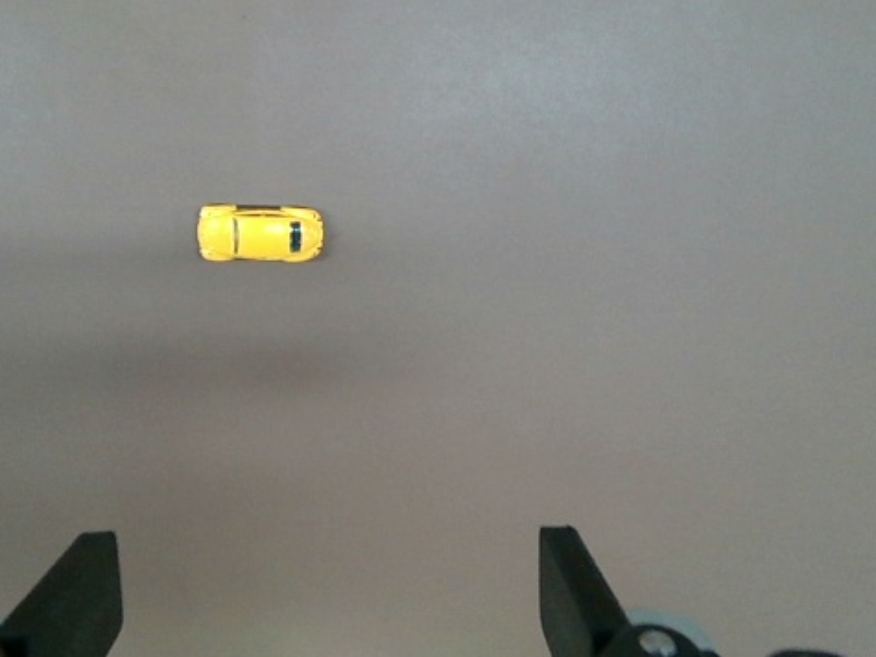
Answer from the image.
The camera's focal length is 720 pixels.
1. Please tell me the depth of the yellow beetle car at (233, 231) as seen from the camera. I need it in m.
0.579 m
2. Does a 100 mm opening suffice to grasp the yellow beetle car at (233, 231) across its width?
yep
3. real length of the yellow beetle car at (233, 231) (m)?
0.102 m
